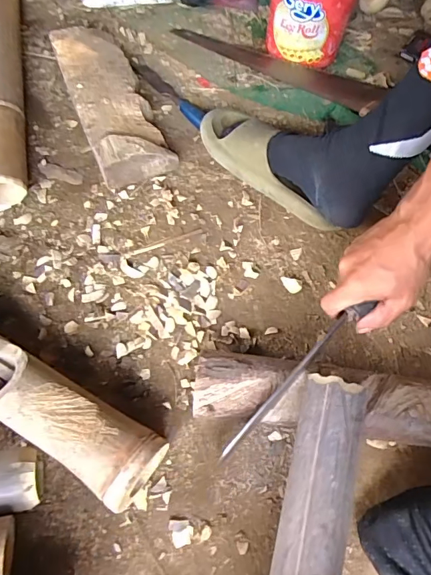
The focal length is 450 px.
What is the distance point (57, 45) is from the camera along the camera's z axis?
0.680m

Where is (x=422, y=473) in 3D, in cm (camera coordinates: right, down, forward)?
(22.4, 19.9, 48.1)

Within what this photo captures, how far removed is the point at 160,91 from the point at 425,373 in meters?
0.574

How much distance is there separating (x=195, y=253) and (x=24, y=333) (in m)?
0.228

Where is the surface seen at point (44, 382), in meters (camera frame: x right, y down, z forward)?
(-0.172, 0.094, 0.468)

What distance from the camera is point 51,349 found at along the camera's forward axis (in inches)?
21.35

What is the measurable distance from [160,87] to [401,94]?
0.398m

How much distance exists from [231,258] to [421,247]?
0.831ft

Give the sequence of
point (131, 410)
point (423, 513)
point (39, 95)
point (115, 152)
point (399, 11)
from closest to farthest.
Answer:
point (423, 513) → point (131, 410) → point (115, 152) → point (39, 95) → point (399, 11)

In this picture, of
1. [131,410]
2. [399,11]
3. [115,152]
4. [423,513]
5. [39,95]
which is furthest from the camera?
[399,11]

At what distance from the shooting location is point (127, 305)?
56.8cm

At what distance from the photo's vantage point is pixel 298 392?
46.5 cm

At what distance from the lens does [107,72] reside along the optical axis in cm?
66.9

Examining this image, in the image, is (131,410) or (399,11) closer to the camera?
(131,410)

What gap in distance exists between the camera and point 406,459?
0.487 m

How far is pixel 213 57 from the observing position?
2.404ft

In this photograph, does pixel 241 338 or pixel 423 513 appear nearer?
pixel 423 513

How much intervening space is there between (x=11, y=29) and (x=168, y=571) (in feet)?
2.505

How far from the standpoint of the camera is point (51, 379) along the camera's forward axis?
0.474m

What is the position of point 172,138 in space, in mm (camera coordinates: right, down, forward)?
(-65, -229, 675)

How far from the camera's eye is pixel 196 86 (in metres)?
0.725

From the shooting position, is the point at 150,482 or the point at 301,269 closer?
the point at 150,482

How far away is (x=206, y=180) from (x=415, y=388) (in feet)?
1.281
